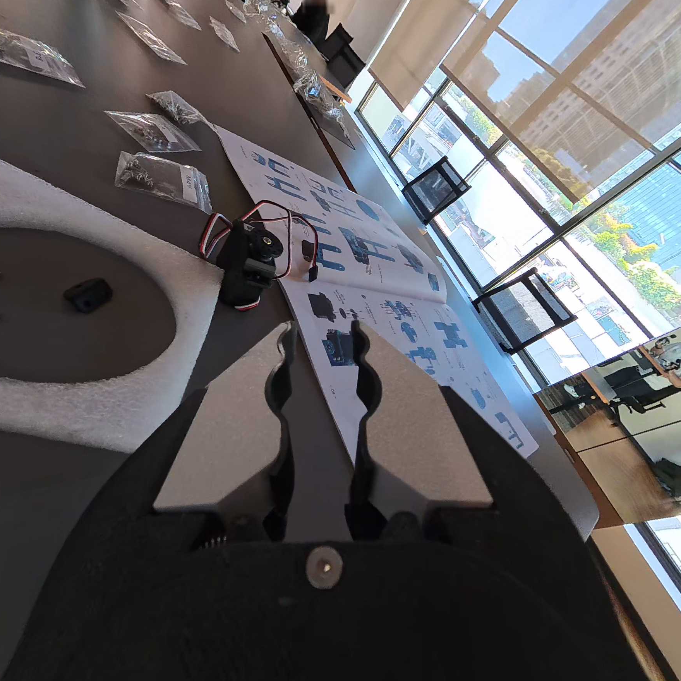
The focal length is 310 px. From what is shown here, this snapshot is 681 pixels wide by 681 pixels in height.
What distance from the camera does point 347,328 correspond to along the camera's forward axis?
26.1 centimetres

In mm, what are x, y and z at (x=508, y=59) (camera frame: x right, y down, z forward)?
(1719, -2888, 3393)

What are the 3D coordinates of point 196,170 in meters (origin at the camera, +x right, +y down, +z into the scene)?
(-0.112, -0.131, 0.242)

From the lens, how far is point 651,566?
2.191 metres

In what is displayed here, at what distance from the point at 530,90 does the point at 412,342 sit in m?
4.213

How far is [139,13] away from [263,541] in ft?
1.840

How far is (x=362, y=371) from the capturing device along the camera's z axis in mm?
107

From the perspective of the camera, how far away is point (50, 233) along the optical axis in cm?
15.1

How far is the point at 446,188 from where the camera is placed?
2654mm

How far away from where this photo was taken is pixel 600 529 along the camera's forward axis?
239.8cm

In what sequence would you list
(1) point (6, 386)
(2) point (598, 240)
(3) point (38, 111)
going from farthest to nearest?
(2) point (598, 240)
(3) point (38, 111)
(1) point (6, 386)

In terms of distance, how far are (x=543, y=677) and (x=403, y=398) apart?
0.189ft

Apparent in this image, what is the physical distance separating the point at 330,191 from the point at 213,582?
440 millimetres

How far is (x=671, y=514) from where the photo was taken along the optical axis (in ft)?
6.390

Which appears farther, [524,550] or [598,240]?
[598,240]

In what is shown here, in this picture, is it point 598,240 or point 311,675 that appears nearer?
point 311,675

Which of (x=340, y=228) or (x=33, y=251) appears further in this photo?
(x=340, y=228)

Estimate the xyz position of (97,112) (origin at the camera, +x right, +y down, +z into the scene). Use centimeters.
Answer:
(-17.6, -16.4, 22.5)

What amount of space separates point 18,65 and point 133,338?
0.708 feet

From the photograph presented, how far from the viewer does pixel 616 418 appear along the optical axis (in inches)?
85.04

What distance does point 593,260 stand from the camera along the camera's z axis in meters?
2.848

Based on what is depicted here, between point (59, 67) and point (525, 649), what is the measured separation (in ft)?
1.232

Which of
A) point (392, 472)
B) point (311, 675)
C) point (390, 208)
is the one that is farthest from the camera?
point (390, 208)
